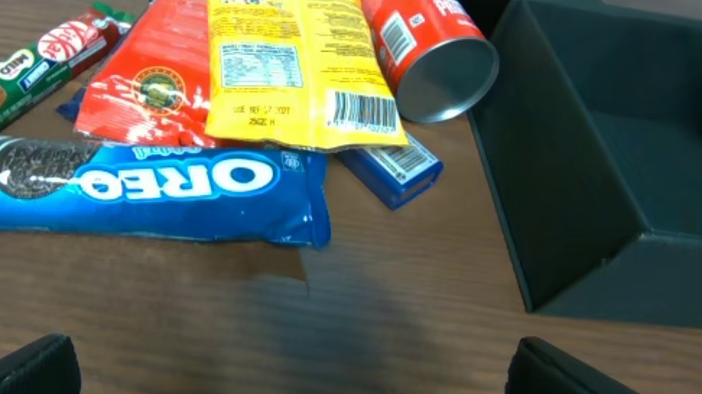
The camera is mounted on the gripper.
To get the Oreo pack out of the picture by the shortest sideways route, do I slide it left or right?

left

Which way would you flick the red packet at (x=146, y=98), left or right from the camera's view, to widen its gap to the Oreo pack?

right

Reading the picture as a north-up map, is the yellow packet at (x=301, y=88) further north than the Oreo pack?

yes

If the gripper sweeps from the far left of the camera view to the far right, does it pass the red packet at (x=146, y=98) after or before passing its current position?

before

